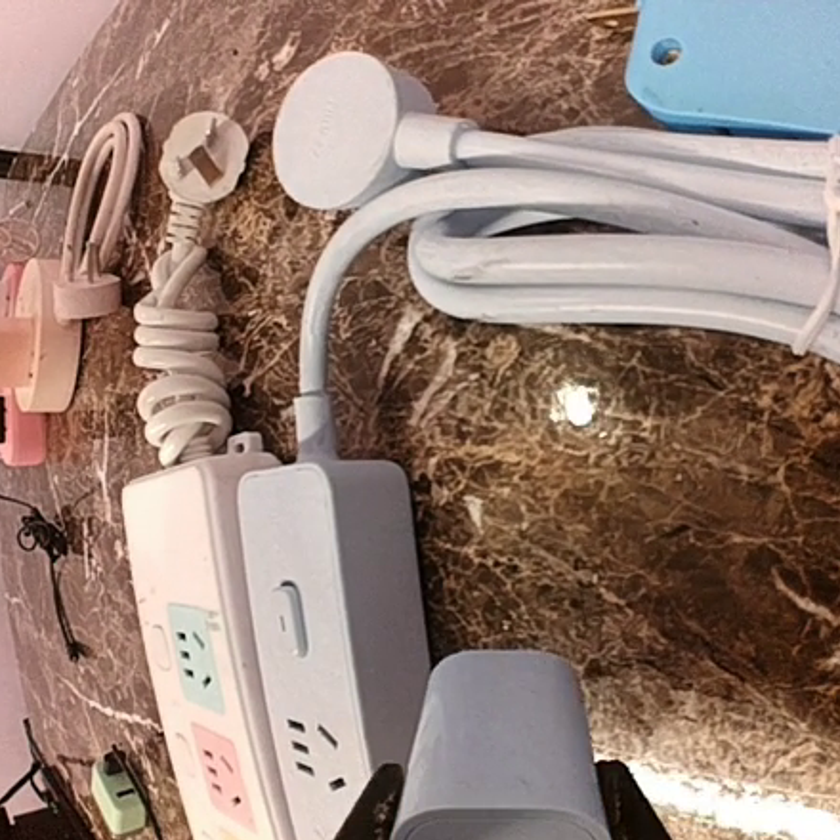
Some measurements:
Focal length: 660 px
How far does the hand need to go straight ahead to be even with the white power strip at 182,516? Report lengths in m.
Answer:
0.094 m
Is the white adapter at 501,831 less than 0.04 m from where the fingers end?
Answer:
yes
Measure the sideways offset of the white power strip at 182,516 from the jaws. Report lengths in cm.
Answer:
9.6 cm to the left
